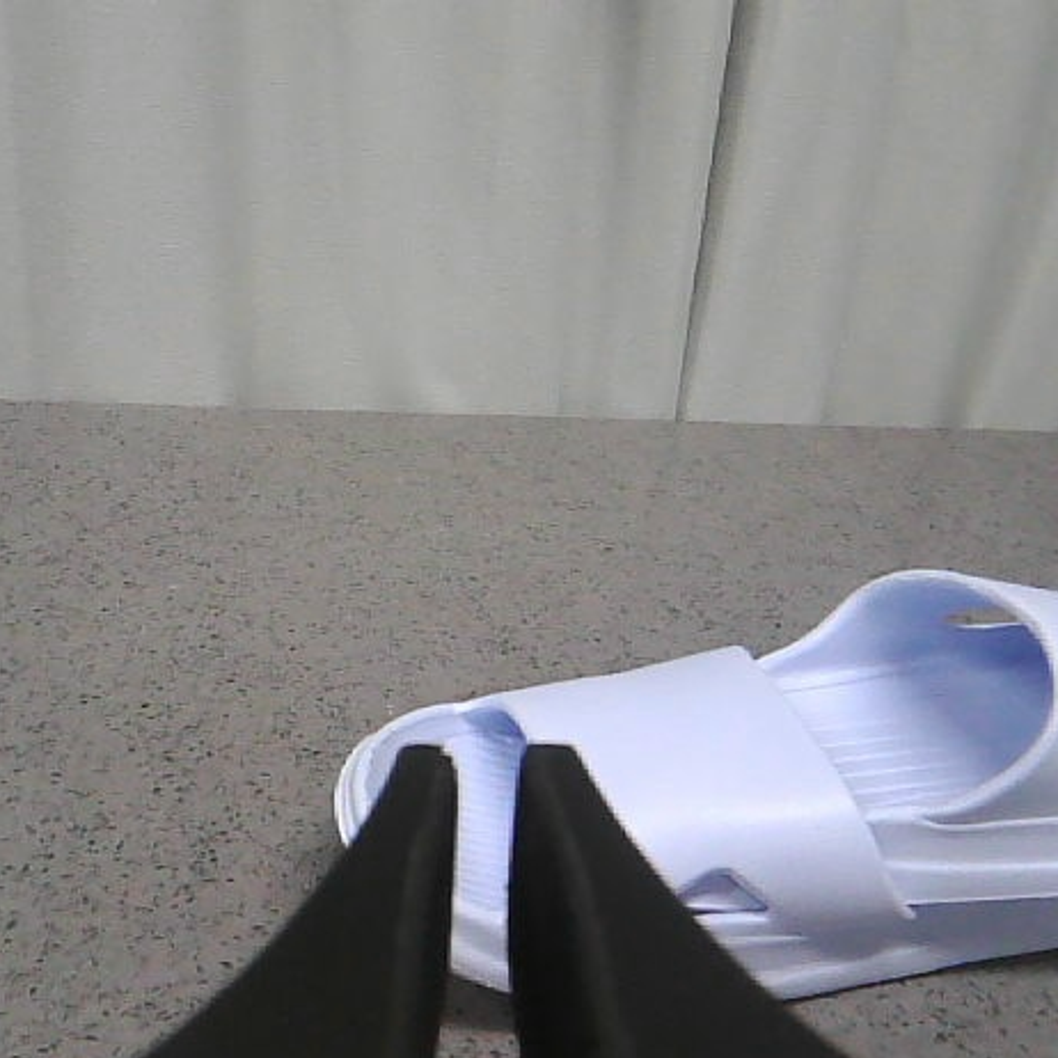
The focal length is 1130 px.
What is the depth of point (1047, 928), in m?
0.312
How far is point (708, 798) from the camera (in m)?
0.284
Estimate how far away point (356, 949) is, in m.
0.076
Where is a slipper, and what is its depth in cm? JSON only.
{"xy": [926, 731], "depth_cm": 33.2}
